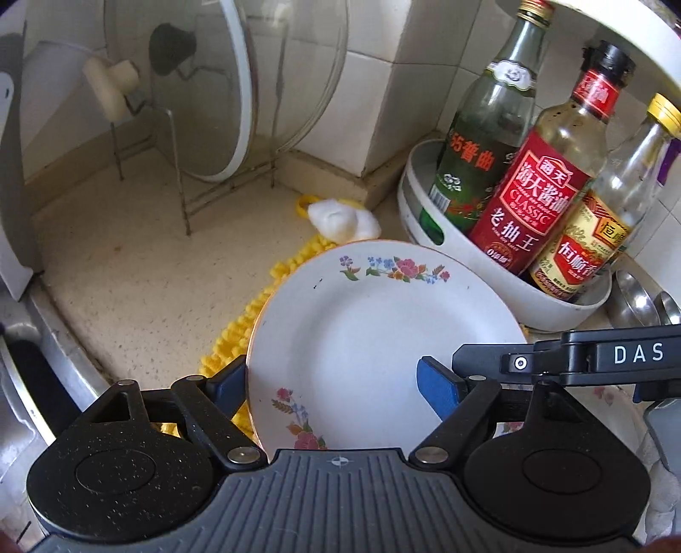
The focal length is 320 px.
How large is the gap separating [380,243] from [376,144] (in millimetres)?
160

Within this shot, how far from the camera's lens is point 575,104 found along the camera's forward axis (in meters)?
0.146

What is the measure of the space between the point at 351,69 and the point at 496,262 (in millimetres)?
212

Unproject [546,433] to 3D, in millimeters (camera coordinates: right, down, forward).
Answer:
(51, 36, 61)

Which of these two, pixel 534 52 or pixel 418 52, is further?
pixel 418 52

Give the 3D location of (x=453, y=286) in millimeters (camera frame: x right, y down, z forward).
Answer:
(67, -1, 182)

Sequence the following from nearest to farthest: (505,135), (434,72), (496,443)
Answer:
(496,443) → (505,135) → (434,72)

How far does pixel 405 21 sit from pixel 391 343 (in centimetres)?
24.9

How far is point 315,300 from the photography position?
0.159m

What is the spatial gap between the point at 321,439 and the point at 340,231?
17.3 centimetres

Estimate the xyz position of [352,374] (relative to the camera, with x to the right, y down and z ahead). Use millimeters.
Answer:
(6, 42, 148)

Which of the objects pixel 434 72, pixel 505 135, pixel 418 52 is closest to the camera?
pixel 505 135

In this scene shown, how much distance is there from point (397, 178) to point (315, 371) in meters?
0.293

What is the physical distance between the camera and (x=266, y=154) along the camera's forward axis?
0.963 ft

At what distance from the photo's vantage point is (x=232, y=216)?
0.981 ft

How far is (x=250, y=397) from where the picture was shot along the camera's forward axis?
0.403 feet

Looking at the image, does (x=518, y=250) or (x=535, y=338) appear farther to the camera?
(x=535, y=338)

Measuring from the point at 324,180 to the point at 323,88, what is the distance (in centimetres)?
10.8

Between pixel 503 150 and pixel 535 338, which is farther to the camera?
pixel 535 338

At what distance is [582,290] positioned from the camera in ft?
0.896

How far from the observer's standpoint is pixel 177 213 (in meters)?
0.287

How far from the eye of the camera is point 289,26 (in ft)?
0.574

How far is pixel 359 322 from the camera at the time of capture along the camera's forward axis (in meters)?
0.162
